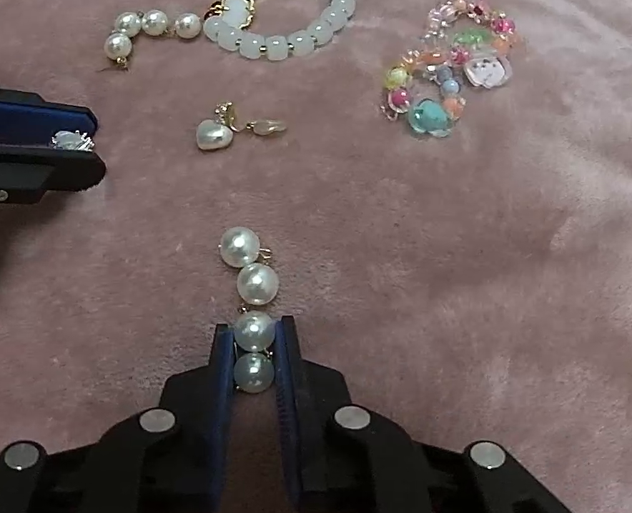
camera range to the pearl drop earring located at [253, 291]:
12cm.
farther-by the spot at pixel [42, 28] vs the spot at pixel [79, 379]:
4cm.
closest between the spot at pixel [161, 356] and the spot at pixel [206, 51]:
The spot at pixel [161, 356].
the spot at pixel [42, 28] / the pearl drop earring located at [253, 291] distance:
16cm.
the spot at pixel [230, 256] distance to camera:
12cm.
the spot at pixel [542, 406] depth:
11cm.
